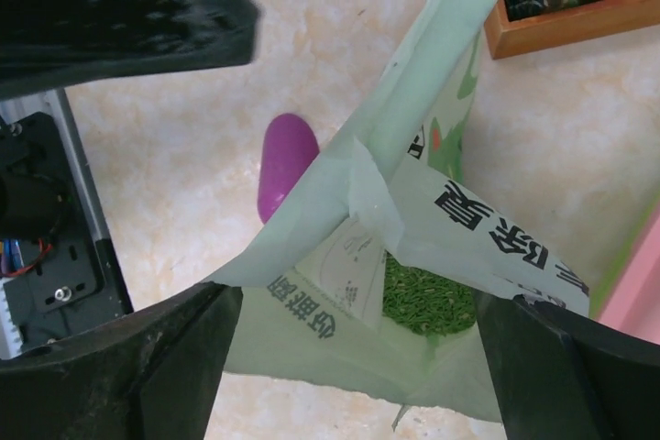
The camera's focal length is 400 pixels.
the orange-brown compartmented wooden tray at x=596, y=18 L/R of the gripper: Right.
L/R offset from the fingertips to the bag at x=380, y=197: 0.7 cm right.
